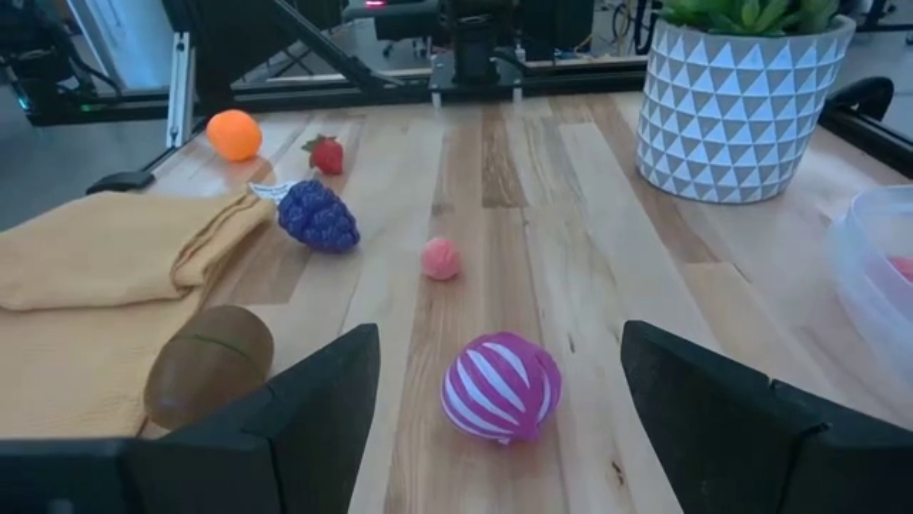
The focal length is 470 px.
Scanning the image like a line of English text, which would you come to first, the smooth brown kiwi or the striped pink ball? the smooth brown kiwi
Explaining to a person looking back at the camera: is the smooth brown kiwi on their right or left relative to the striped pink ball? right
